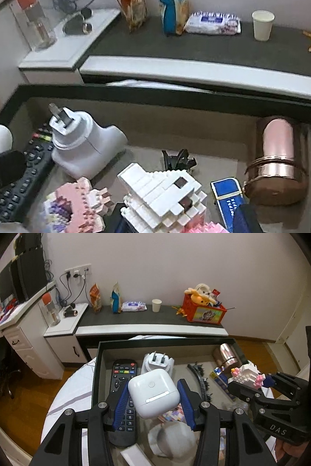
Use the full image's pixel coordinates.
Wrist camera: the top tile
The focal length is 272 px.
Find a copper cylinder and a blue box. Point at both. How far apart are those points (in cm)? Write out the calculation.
Copper cylinder: pixel (277, 168), depth ≈ 16.7 cm
Blue box: pixel (228, 201), depth ≈ 18.6 cm
Gap in the image plane ≈ 3.8 cm
Depth gap = 18.6 - 16.7 = 1.9 cm
Straight-line distance = sqrt(gap in the image plane^2 + depth gap^2) = sqrt(3.8^2 + 1.9^2) = 4.2 cm
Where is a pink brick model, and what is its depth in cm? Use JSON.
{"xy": [74, 214], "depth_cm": 18.0}
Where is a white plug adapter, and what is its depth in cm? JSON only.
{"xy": [86, 143], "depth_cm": 20.0}
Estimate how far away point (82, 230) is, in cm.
17.3
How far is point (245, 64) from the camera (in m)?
0.77
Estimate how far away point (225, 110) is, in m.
0.20
